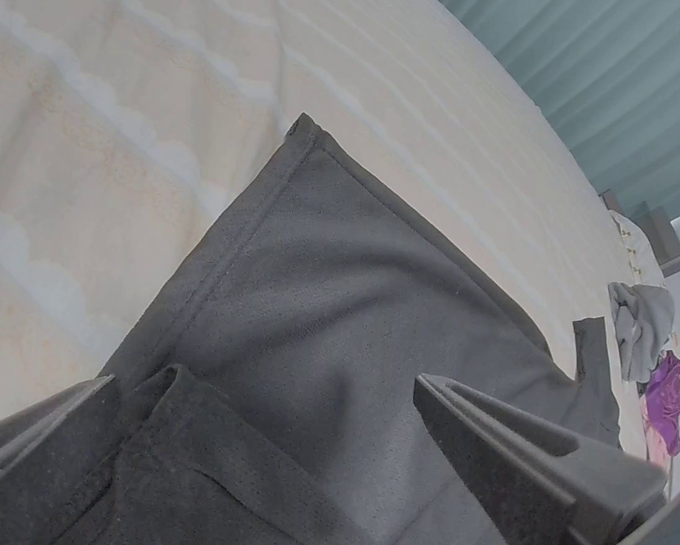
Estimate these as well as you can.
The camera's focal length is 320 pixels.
Q: Find the real distance, not the image one, between the point at (59, 231) and the point at (551, 193).
A: 67 centimetres
Q: depth of the point at (59, 231)
A: 9 centimetres
Q: Can you tell if the point at (551, 193) is closer to the camera than the point at (78, 133)?
A: no
Q: From the point at (314, 451), how far is the point at (340, 349)?
A: 4 centimetres
